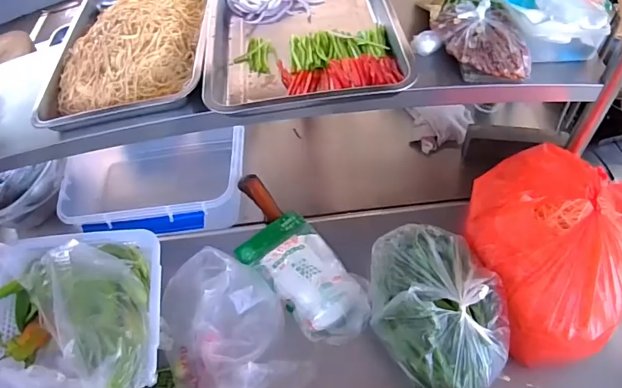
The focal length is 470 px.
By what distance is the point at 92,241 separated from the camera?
0.78m

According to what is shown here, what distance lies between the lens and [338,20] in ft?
2.44

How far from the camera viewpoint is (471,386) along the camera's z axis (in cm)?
57.1

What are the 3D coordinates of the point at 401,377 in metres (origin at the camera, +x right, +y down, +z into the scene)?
(0.142, 0.295, 0.701)

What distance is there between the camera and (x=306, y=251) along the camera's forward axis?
2.615 ft

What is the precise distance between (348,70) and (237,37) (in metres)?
0.22

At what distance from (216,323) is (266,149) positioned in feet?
1.90

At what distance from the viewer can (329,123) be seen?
1261 mm

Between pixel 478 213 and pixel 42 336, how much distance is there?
0.81 m

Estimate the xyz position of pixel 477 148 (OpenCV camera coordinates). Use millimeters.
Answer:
(328, -95, 887)

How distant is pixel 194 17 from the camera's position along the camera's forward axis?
754 millimetres

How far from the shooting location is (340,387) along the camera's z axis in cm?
68.3

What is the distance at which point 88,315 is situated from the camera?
2.016 feet

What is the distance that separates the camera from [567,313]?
0.57 m

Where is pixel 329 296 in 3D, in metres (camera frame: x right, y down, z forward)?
(0.028, 0.159, 0.716)

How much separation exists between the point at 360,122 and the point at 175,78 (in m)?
0.78

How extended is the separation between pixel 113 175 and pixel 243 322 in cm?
52.8
